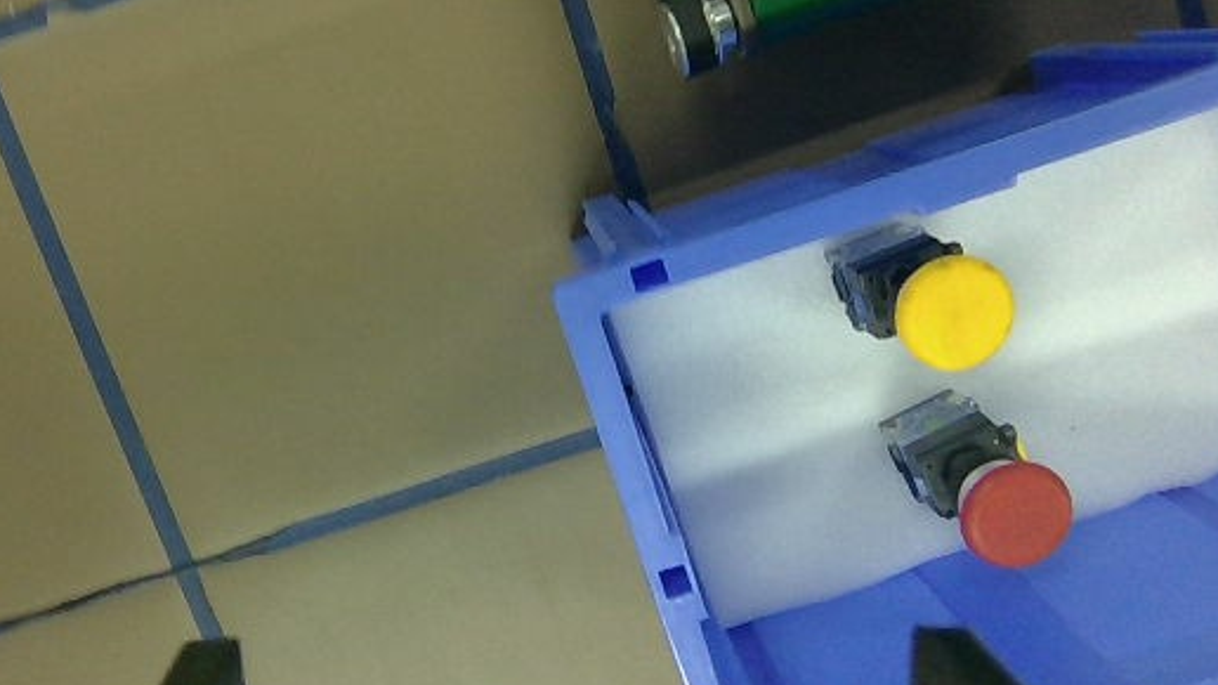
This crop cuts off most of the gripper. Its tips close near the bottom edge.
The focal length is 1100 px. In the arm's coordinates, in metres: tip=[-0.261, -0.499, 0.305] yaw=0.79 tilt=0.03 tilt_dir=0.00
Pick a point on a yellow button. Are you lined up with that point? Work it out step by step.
Yellow button: pixel (952, 310)
Where the gripper would land: (501, 300)
Offset right in the image ≈ 0.145 m
Offset up in the image ≈ 0.011 m
Image right, in the arm's axes = (cos(yaw), sin(yaw)) = (cos(0.79), sin(0.79)) = (0.704, 0.710)
Image up, in the arm's axes = (-sin(yaw), cos(yaw)) = (-0.710, 0.704)
Move = offset right · image right + offset up · image up = 0.145 · (0.704, 0.710) + 0.011 · (-0.710, 0.704) = (0.094, 0.111) m
Goal = tip + move = (-0.261, -0.499) + (0.094, 0.111) = (-0.167, -0.388) m
Distance to move = √(0.094² + 0.111²) = 0.145 m
Lined up (within 0.02 m)? 0.145 ≥ 0.02, so no
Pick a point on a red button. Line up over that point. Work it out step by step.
Red button: pixel (1016, 511)
Where the gripper would land: (501, 300)
Offset right in the image ≈ 0.174 m
Offset up in the image ≈ -0.062 m
Image right, in the arm's axes = (cos(yaw), sin(yaw)) = (cos(0.79), sin(0.79)) = (0.704, 0.710)
Image up, in the arm's axes = (-sin(yaw), cos(yaw)) = (-0.710, 0.704)
Move = offset right · image right + offset up · image up = 0.174 · (0.704, 0.710) + (-0.062) · (-0.710, 0.704) = (0.167, 0.080) m
Goal = tip + move = (-0.261, -0.499) + (0.167, 0.080) = (-0.094, -0.419) m
Distance to move = √(0.167² + 0.080²) = 0.185 m
Lined up already (within 0.02 m)? 0.185 ≥ 0.02, so no
